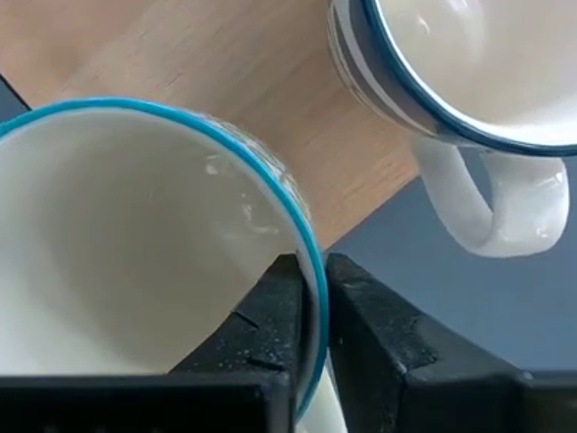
viewer distance to the cream mug near [95, 252] (centimetres) ... 13.4
measured depth of the spot at [285, 150] (centimetres) ... 19.7
line length the spot at [361, 379] to the cream mug near [95, 252] (centimetres) ... 9.0
farther from viewpoint the spot at [81, 335] vs the spot at [453, 249] ... spot at [453, 249]
the spot at [361, 379] or the spot at [453, 274] in front ... spot at [361, 379]
lens-to-spot at [564, 102] distance (centimetres) ... 12.0
the spot at [389, 131] distance from lens (centimetres) ... 19.8
